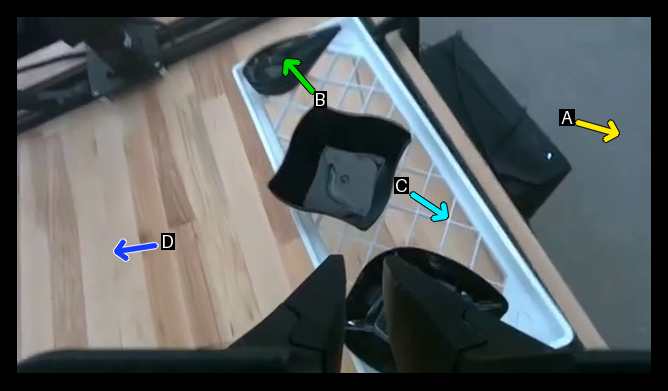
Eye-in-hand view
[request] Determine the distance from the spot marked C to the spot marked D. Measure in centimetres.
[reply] 45.0 cm.
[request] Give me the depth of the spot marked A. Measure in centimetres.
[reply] 138.5 cm.
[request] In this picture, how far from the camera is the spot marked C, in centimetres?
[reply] 31.0 cm.
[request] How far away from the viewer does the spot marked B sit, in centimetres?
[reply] 36.7 cm.
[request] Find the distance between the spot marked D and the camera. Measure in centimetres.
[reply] 52.1 cm.
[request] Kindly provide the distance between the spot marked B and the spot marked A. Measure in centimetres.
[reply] 147.3 cm.
